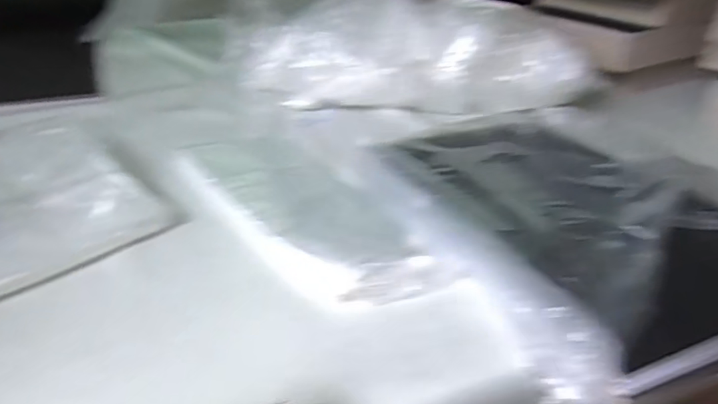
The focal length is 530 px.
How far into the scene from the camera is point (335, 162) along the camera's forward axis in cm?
59.5

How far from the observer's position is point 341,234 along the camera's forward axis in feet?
1.594

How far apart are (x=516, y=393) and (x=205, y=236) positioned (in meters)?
0.298

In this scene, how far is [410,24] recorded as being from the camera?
0.761 meters

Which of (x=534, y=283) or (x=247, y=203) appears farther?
(x=247, y=203)

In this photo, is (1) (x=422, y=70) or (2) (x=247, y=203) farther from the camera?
(1) (x=422, y=70)

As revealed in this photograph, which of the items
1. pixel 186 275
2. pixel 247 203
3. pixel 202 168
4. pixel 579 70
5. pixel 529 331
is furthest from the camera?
pixel 579 70

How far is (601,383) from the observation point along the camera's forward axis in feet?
1.112

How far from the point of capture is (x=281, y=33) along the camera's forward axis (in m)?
0.799

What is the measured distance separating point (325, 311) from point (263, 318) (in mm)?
48

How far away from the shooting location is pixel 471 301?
39.6cm

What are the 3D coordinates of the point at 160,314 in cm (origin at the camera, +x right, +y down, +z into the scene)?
(-15.4, 8.7, 41.3)

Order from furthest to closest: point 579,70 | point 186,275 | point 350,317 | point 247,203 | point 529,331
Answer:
point 579,70 > point 247,203 > point 186,275 > point 350,317 > point 529,331

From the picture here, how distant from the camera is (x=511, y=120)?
0.673m

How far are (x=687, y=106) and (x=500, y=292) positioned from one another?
2.033 ft

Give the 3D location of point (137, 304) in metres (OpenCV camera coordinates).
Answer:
(-0.174, 0.081, 0.419)

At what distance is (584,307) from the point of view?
1.191 ft

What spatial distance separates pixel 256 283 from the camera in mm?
444

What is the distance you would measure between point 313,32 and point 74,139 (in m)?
0.359

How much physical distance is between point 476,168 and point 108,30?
0.871 metres

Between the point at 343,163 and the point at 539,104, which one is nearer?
the point at 343,163

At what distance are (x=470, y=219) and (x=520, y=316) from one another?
0.123 m

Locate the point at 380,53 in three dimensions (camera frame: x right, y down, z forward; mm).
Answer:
(31, -216, 773)
